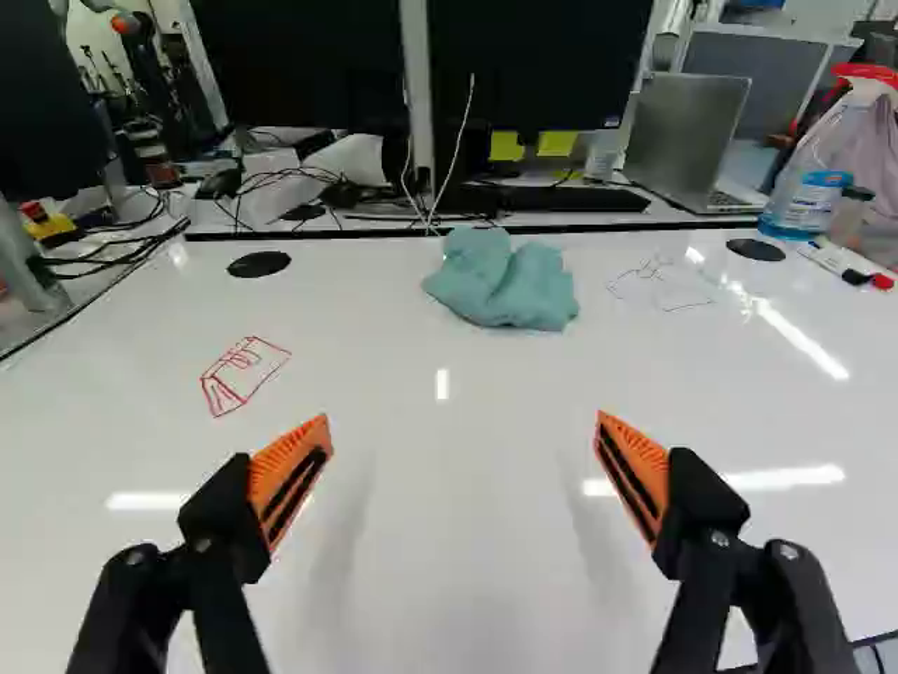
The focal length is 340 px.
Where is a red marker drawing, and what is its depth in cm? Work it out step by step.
Location: (244, 371)
Endpoints: (208, 404), (270, 343)
Size in the image = √((270 - 208)² + (404 - 343)²) = 87 px
Real size ≈ 8.2 cm
Depth = focal length × real size / size in the image = 340 × 8.2 / 87 = 32.0 cm
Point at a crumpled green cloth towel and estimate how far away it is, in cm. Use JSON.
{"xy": [503, 282], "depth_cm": 43.2}
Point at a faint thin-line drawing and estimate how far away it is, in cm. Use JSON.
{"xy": [661, 285], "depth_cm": 48.1}
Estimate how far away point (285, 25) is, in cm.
52.0
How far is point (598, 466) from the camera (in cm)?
25.1
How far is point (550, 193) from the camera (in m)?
0.720
